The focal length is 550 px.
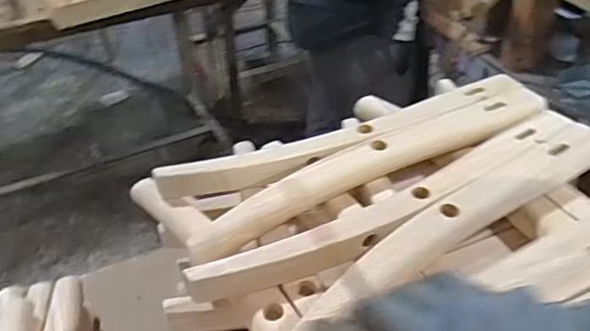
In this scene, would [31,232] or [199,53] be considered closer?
[31,232]

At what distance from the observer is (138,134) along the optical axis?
2.500 metres

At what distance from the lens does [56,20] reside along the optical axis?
1.408 m

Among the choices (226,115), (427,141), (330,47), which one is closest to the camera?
(427,141)

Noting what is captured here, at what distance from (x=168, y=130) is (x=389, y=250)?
7.137ft

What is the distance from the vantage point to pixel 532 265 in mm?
361

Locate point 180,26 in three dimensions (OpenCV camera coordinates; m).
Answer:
(-0.517, -0.628, 2.490)

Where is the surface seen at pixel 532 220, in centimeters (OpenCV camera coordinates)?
(24.0, 5.6, 55.7)

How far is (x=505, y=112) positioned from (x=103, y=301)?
54.4 centimetres

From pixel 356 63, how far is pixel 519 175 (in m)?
0.810

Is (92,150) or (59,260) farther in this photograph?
(92,150)

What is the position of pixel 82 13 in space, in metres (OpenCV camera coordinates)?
(-0.544, -0.390, 1.410)

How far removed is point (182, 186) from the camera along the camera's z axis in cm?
57.8

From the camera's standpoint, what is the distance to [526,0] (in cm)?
102.7

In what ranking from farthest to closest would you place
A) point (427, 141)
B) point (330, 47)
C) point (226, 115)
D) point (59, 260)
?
point (226, 115) → point (59, 260) → point (330, 47) → point (427, 141)

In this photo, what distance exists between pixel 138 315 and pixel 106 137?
1.919 metres

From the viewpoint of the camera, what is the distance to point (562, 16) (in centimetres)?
110.8

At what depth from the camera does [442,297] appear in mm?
298

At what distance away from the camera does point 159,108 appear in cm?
263.9

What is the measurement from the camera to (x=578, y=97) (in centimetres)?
106.3

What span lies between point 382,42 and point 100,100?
5.976ft

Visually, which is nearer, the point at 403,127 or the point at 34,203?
the point at 403,127

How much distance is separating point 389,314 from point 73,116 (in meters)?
2.593
